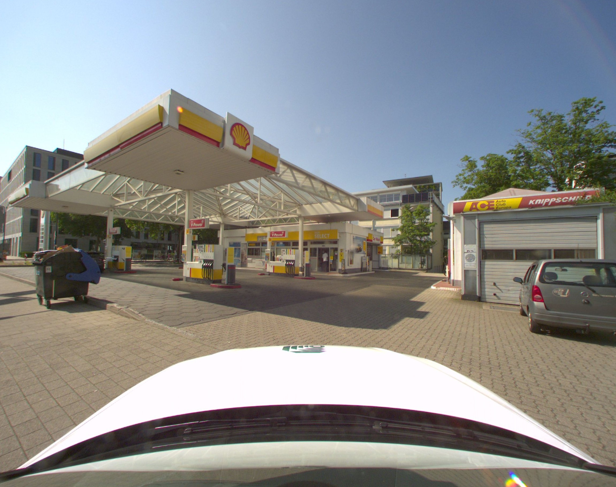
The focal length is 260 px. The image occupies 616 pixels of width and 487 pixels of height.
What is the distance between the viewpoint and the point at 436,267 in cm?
3719

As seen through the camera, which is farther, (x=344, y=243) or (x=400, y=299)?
(x=344, y=243)

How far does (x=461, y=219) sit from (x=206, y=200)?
73.1 feet

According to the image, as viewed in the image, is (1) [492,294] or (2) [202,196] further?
(2) [202,196]

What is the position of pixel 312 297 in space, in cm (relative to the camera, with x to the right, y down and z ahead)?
(15, 191, 918)

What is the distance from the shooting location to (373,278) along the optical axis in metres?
18.6

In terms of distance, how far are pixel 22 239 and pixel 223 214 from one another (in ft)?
210

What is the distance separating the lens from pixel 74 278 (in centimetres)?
675

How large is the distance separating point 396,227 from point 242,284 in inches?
1164

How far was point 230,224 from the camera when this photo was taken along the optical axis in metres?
30.0

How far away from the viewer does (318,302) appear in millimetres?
8384

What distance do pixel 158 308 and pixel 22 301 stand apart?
424cm

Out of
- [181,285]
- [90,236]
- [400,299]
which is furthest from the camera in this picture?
[90,236]

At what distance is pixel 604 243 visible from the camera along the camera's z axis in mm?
8309

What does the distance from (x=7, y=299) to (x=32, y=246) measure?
7691cm

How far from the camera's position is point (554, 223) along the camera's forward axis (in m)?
9.00

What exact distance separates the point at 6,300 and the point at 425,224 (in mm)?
38194

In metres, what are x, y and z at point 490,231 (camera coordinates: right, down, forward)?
(6.80, -0.44, 9.89)

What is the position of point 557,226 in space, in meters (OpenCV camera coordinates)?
(8.32, -0.56, 8.93)

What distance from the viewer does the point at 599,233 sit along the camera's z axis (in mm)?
8374

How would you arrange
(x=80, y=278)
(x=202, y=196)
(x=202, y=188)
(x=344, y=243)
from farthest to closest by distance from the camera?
(x=202, y=196), (x=344, y=243), (x=202, y=188), (x=80, y=278)

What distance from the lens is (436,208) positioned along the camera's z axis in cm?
3760

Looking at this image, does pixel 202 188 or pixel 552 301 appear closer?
pixel 552 301
